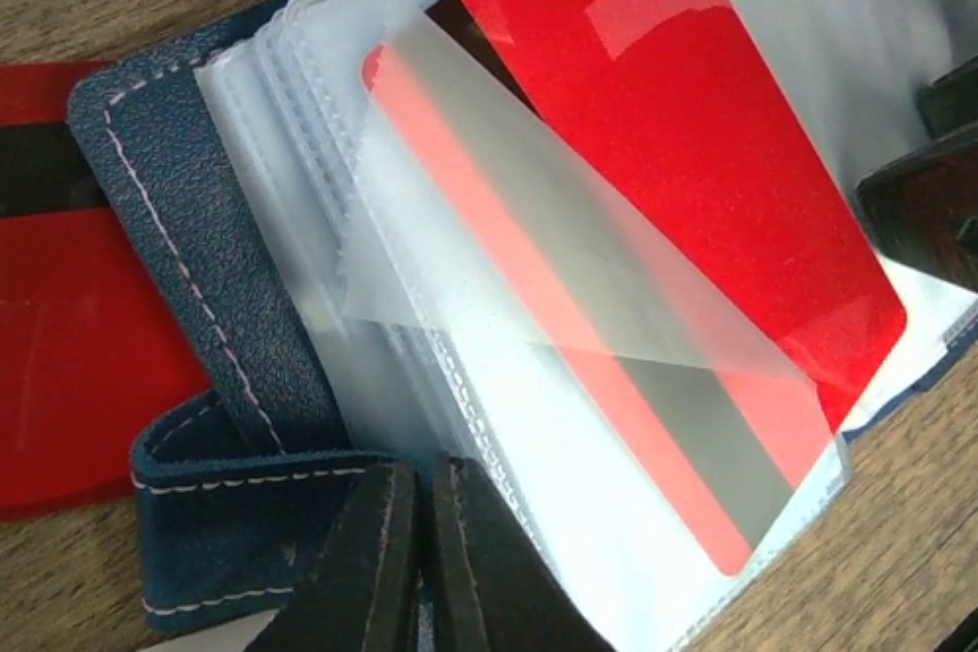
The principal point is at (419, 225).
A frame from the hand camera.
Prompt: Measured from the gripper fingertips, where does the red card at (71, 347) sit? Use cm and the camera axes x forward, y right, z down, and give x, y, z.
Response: (-0.2, -4.3, -2.0)

